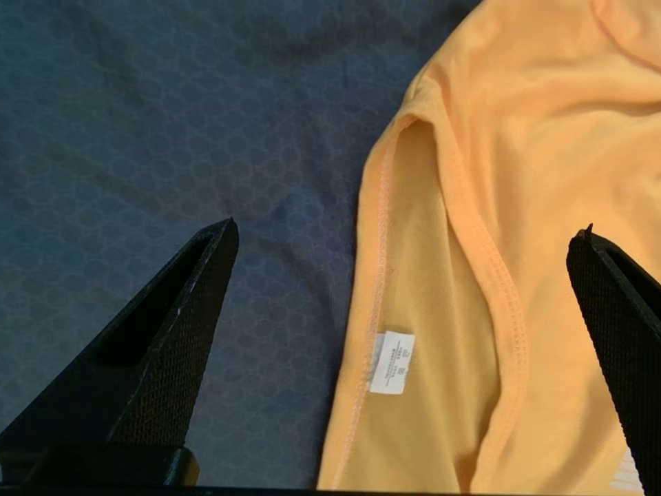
Input: The small white label at column 396, row 343: how long? (in cm)
Output: It's 2.3 cm long.
Input: In this picture, how far from the camera is the small white label at column 396, row 343? (in cm)
Output: Close to 16.7 cm.
